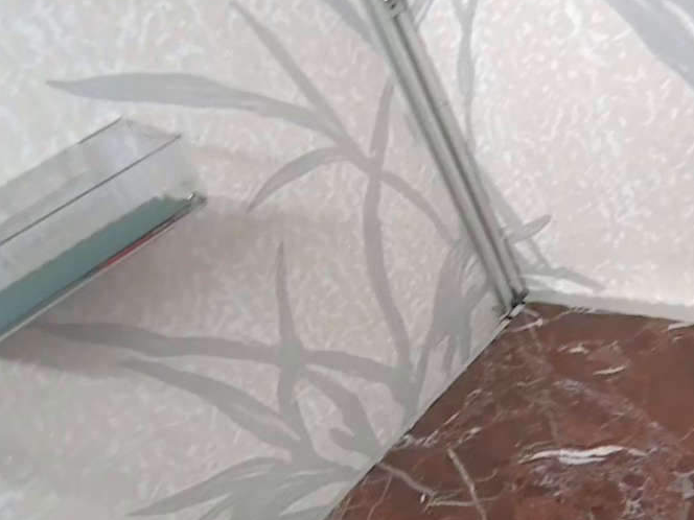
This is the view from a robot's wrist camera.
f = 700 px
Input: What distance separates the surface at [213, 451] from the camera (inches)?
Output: 30 in
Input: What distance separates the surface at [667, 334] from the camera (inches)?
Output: 27 in
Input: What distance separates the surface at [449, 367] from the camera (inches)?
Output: 36 in
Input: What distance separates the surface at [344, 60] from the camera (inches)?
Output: 32 in
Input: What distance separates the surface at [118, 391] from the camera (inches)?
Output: 28 in
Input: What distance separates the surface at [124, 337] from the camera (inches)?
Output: 28 in
